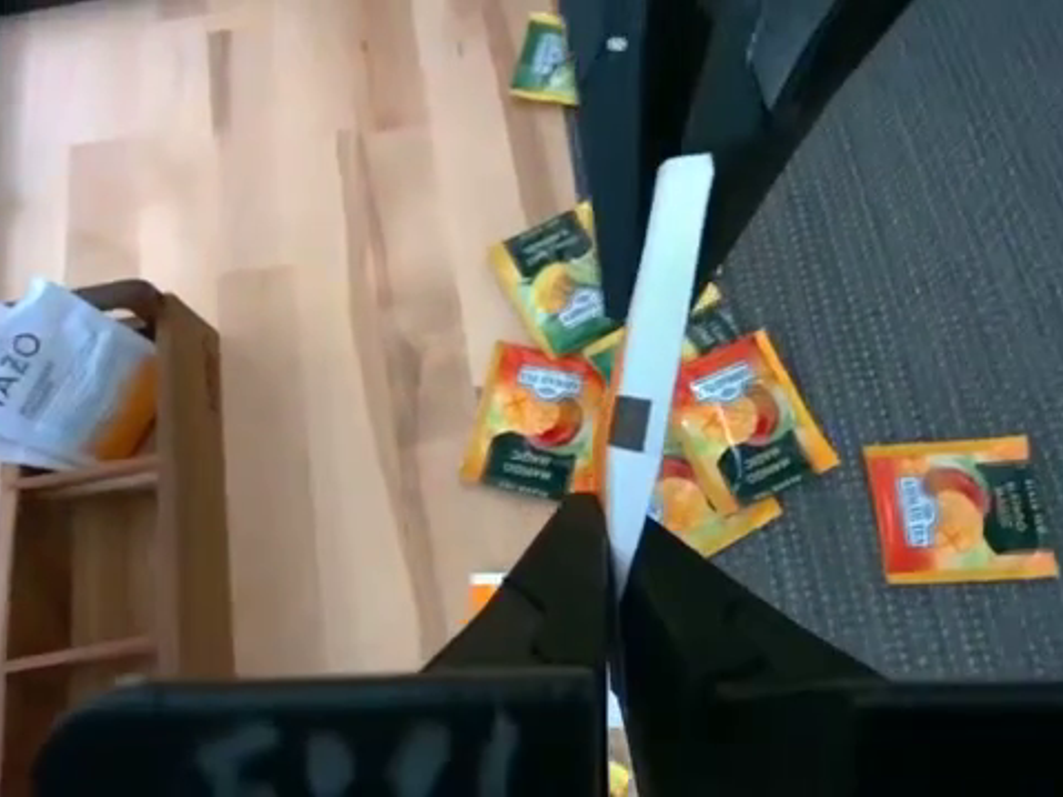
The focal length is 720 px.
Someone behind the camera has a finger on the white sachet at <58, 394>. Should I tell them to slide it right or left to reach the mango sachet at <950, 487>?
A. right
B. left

A

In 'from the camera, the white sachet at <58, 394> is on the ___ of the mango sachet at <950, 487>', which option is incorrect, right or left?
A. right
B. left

A

